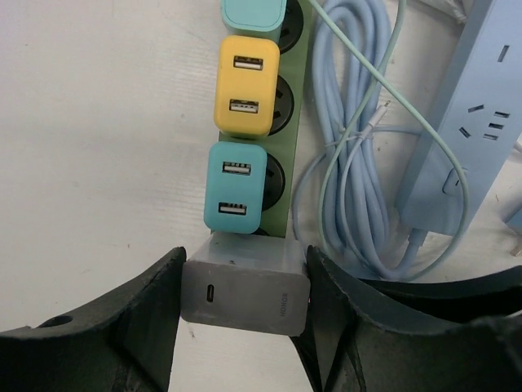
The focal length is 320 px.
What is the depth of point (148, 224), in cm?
24.4
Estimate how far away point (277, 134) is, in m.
0.183
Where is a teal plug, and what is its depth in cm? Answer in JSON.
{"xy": [237, 188], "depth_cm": 14.1}
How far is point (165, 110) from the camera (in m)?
0.224
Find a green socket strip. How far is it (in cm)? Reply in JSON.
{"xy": [295, 122], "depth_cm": 18.3}
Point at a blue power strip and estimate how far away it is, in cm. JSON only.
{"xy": [469, 139], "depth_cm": 17.6}
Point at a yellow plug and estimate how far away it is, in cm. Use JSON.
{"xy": [246, 86], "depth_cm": 14.1}
